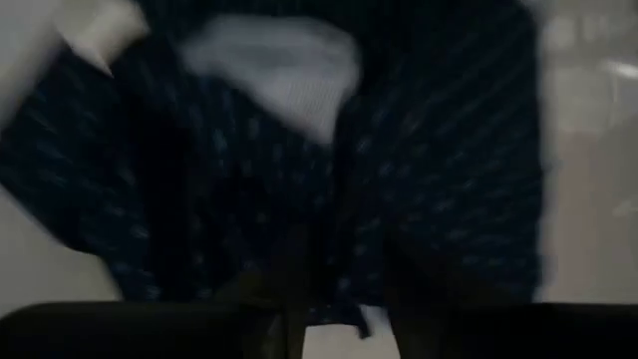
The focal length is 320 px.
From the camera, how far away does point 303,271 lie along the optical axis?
81 millimetres

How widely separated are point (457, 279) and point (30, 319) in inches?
2.68

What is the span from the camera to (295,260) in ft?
0.25

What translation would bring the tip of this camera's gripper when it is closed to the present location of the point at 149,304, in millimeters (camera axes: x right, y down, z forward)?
(-29, -5, -74)

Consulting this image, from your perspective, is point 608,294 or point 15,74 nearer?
point 15,74

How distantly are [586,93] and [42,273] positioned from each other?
1.509 feet

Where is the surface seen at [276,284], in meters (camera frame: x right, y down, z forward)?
(-0.009, 0.020, 0.064)

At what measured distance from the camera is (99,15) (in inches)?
6.49

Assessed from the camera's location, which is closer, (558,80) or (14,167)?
(14,167)

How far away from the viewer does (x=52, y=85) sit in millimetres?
149

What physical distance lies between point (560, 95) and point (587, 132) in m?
0.05

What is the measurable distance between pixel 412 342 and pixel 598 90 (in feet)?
1.30

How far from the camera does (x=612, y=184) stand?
319 millimetres

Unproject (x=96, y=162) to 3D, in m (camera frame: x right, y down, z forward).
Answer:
(-0.106, -0.010, 0.150)

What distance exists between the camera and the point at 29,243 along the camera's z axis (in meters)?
0.15

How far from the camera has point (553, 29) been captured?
0.32m

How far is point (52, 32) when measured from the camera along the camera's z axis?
0.16m

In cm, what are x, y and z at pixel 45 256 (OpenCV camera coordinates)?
(-12.8, 3.4, 14.8)

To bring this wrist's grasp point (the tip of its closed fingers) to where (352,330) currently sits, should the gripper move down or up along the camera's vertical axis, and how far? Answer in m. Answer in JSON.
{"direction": "down", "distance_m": 0.070}

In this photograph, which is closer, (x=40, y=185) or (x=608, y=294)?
(x=40, y=185)

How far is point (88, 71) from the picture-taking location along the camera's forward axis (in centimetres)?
15.3

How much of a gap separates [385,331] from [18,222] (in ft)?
0.66

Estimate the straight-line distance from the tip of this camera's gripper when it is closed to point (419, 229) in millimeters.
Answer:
101

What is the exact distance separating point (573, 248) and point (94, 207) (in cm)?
36.1

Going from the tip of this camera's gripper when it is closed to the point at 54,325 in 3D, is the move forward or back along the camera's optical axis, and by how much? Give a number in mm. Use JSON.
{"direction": "back", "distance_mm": 75}
